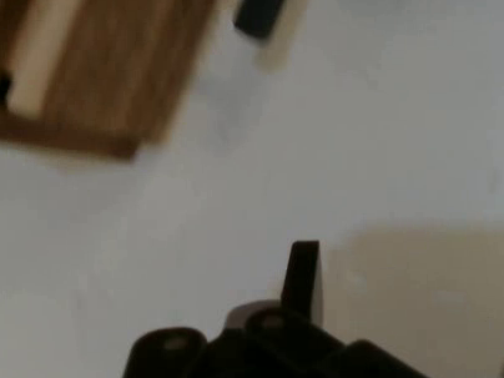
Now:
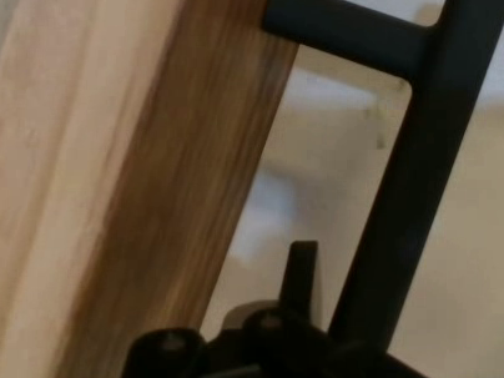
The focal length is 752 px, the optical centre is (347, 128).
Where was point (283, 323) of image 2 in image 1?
on the gripper
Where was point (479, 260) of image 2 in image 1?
out of view
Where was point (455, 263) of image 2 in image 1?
out of view
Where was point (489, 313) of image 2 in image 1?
out of view
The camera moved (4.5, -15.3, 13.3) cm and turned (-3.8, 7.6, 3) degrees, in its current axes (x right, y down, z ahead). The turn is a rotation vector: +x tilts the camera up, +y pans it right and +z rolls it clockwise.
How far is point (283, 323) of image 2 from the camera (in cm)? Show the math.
Same point in image 1: it moves with the camera, so can't triangulate
Estimated depth: about 12.4 cm
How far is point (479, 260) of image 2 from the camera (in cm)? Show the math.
Same point in image 1: out of view, so can't triangulate
Estimated depth: about 23.9 cm
